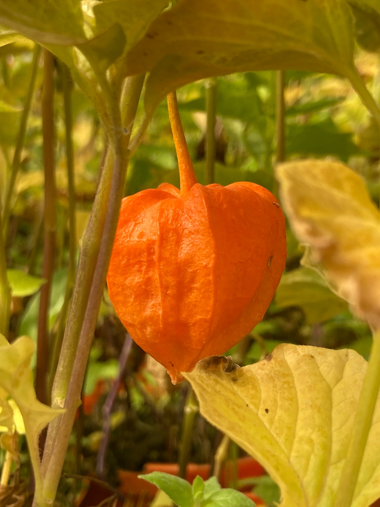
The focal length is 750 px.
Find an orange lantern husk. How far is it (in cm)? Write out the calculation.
Position in the image: (194, 264)
Endpoints: (172, 379), (173, 93)
Size in pixels = √((173 - 172)² + (379 - 93)²) = 286 px
Real size ≈ 8.3 cm
Depth = focal length × real size / size in pixels = 750 × 8.3 / 286 = 21.8 cm
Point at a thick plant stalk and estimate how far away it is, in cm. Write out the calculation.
Position in the image: (48, 226)
Endpoints: (43, 401), (50, 54)
Size in pixels = √((50 - 43)² + (401 - 54)²) = 347 px
Real size ≈ 15.0 cm
Depth = focal length × real size / size in pixels = 750 × 15.0 / 347 = 32.4 cm
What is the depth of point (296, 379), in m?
0.225
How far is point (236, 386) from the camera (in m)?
0.220
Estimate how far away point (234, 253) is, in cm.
21.2
